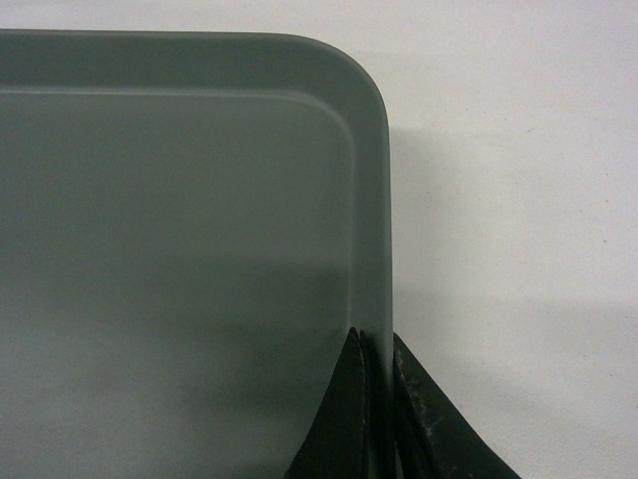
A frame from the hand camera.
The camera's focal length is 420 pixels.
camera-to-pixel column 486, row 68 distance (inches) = 7.4
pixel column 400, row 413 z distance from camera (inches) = 3.0
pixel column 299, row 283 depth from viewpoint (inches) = 4.5
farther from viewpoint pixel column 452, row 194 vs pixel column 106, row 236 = pixel column 452, row 194
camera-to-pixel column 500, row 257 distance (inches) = 5.5
